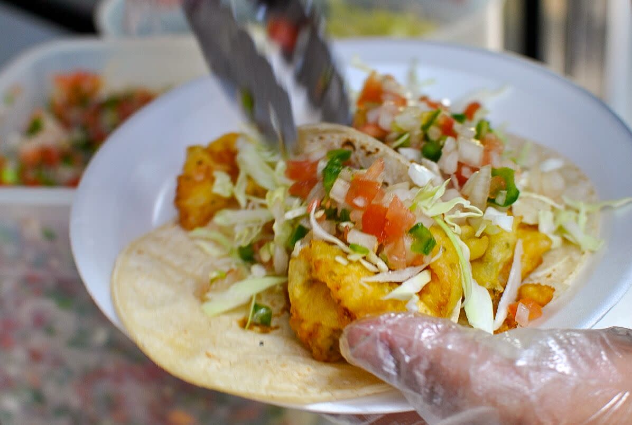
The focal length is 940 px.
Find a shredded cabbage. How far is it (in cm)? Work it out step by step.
Position in the image: (470, 286)
Edges: (440, 218), (489, 332)
Apparent size = √((489 - 440)² + (332 - 218)²) = 124 px
True size ≈ 4.6 cm
Distance from the camera = focal length × true size / apparent size = 940 × 4.6 / 124 = 34.9 cm
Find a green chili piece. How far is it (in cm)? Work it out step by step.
Position in the image: (334, 167)
Edges: (325, 192), (342, 149)
Apparent size = √((342 - 325)² + (192 - 149)²) = 46 px
True size ≈ 1.8 cm
Distance from the camera = focal length × true size / apparent size = 940 × 1.8 / 46 = 36.8 cm
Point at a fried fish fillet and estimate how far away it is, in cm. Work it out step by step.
Position in the image: (355, 297)
Edges: (290, 305), (459, 277)
Apparent size = √((459 - 290)² + (305 - 277)²) = 171 px
True size ≈ 6.3 cm
Distance from the camera = focal length × true size / apparent size = 940 × 6.3 / 171 = 34.6 cm
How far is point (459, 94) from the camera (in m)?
0.471
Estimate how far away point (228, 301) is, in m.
0.373
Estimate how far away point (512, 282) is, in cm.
36.6
